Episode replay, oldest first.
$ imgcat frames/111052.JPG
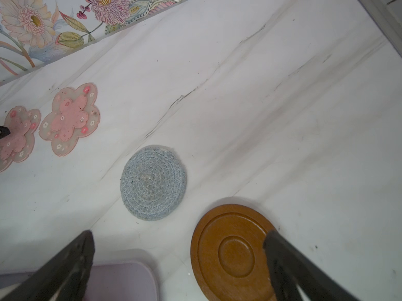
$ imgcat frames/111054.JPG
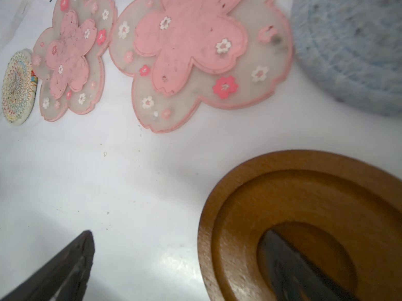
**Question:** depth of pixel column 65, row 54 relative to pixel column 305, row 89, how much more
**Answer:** 3 inches

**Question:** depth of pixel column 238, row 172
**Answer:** 4 inches

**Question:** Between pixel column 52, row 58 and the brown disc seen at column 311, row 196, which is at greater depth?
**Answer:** pixel column 52, row 58

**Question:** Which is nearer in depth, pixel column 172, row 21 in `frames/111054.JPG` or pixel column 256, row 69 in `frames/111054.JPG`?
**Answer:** pixel column 256, row 69 in `frames/111054.JPG`

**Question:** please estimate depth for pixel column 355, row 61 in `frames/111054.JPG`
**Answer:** 4 inches

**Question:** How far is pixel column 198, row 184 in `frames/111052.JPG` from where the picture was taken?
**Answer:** 10 inches

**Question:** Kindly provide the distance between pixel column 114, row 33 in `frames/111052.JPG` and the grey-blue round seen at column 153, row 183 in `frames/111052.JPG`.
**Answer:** 15 inches

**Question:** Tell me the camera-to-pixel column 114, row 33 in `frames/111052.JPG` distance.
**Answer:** 15 inches

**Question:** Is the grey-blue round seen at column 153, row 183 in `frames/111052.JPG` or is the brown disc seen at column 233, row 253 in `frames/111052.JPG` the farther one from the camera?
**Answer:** the grey-blue round

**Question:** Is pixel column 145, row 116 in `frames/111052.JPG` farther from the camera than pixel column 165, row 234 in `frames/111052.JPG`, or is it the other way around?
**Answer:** pixel column 145, row 116 in `frames/111052.JPG`

